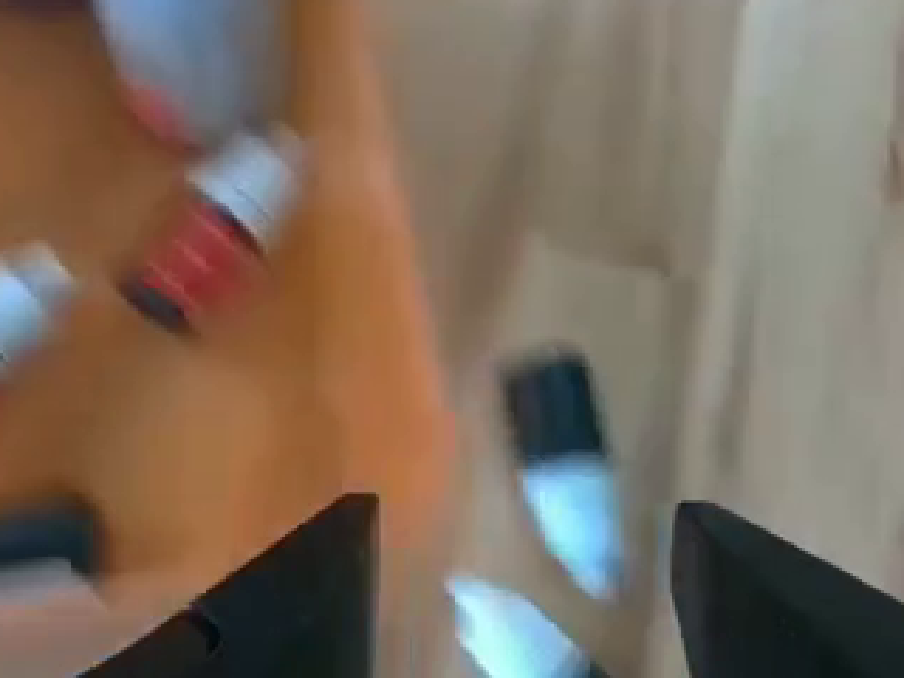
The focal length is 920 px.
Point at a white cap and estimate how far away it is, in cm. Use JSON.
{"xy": [521, 648], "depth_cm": 17.3}
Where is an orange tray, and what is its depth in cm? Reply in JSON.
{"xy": [213, 430], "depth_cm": 18.8}
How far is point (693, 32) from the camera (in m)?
0.238
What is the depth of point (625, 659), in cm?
19.1
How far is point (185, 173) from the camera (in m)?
0.200
